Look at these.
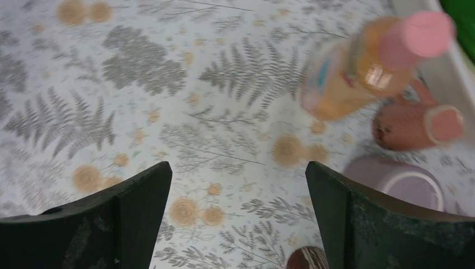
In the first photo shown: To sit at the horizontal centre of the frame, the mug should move left.
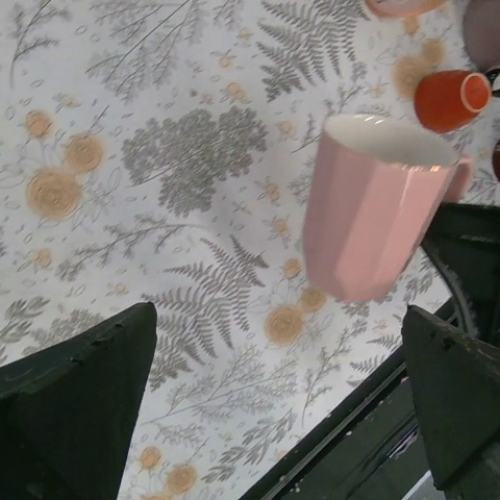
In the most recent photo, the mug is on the right.
